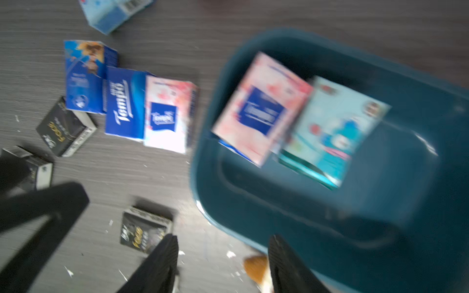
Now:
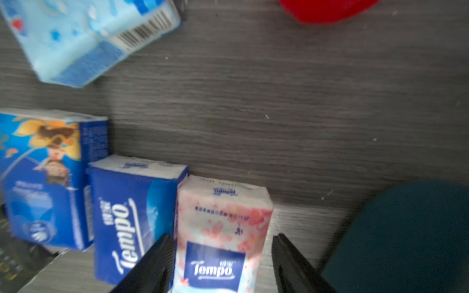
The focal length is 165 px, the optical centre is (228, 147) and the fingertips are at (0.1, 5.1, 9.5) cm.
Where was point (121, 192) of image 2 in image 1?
[120, 77]
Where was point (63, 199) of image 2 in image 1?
[94, 81]
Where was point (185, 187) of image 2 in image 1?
[150, 76]
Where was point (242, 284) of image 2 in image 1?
[177, 125]
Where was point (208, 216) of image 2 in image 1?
[160, 87]
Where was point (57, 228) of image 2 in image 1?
[89, 98]
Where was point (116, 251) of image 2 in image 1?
[116, 110]
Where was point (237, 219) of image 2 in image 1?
[173, 87]
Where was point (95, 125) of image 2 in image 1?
[111, 51]
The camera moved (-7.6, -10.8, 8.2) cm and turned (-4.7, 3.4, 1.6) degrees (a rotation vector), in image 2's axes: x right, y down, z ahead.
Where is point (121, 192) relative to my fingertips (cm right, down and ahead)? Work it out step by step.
In image 1: (120, 77)
Lens distortion: small, but non-square pixels can throw off triangulation
Estimated depth ≈ 9.2 cm
Right of the camera = (x - centre x) · depth / focal length = (121 - 228) · 9.2 / 165 = -6.0 cm
Down from the camera = (y - centre y) · depth / focal length = (192 - 147) · 9.2 / 165 = 2.5 cm
Offset = (right, down, depth) - fingertips = (-6.0, 2.5, 9.2) - (0.1, 5.1, 9.5) = (-6.1, -2.6, -0.3) cm
Between the fingers? no
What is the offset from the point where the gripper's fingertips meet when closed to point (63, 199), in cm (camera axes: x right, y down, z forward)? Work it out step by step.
In image 1: (94, 81)
Lens distortion: small, but non-square pixels can throw off triangulation
Estimated depth ≈ 9.2 cm
Right of the camera ≈ -9.2 cm
Down from the camera ≈ 2.7 cm
Offset = (right, down, depth) - fingertips = (-9.2, 2.7, 9.2) - (0.1, 5.1, 9.5) = (-9.3, -2.4, -0.3) cm
Between the fingers? no
